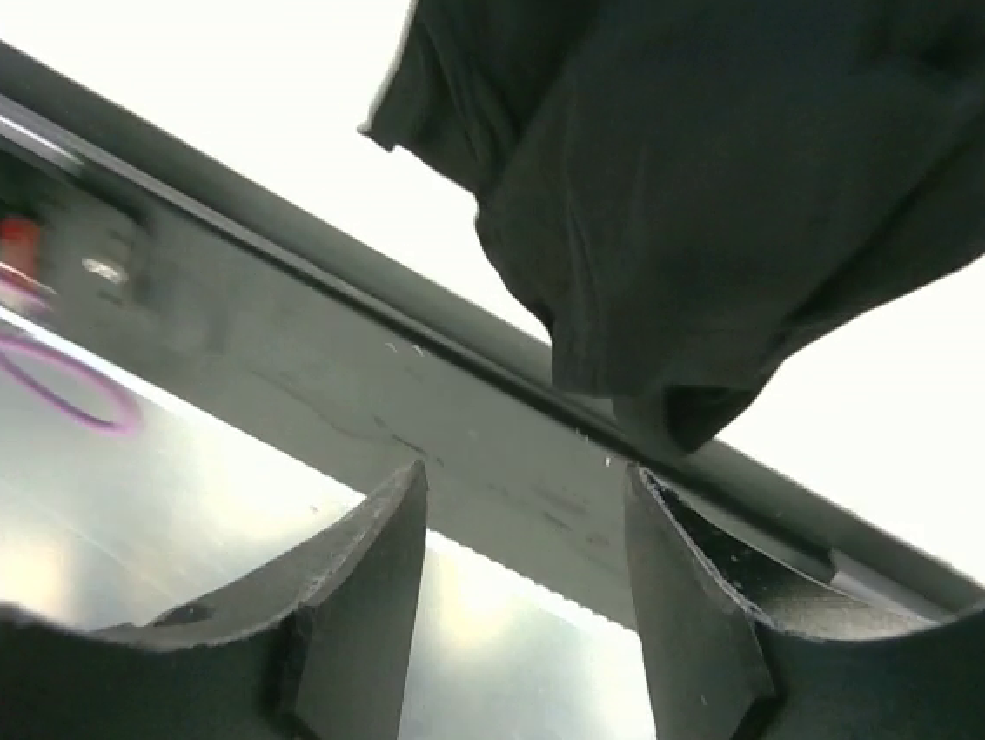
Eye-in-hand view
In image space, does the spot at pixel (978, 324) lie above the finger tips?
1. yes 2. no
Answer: 1.
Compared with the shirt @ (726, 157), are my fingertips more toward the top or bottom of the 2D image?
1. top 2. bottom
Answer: 2.
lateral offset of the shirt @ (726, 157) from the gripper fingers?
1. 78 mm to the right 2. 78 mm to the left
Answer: 1.
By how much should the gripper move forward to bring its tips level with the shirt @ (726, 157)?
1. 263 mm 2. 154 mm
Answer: 2.
